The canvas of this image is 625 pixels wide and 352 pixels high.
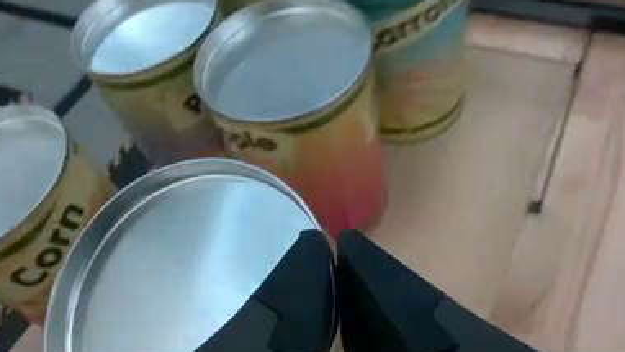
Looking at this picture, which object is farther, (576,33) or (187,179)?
(576,33)

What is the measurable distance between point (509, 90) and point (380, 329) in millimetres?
238

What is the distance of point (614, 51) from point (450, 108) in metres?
0.292

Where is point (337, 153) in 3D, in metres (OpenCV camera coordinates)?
(0.009, -0.009, 0.197)

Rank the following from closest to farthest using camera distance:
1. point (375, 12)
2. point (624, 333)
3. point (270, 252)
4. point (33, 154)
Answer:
point (270, 252), point (33, 154), point (375, 12), point (624, 333)

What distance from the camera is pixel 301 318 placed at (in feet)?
0.226

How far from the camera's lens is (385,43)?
0.224 metres

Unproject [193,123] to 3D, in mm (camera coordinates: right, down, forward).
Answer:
(-52, -23, 227)

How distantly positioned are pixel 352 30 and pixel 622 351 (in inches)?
11.12

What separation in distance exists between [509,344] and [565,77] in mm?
255

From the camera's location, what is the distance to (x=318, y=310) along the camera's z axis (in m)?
0.072

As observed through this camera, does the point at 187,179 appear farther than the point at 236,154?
No

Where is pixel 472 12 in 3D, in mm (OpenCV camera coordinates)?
(159, -165, 536)

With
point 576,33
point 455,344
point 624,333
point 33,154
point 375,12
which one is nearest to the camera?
point 455,344

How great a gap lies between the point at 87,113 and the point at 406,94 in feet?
5.751

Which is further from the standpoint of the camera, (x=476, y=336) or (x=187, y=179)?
(x=187, y=179)

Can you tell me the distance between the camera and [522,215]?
0.804ft

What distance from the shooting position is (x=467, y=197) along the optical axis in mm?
253

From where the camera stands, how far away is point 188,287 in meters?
0.128

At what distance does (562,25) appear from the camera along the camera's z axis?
19.82 inches

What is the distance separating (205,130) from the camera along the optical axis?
0.234m

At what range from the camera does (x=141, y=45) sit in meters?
0.212
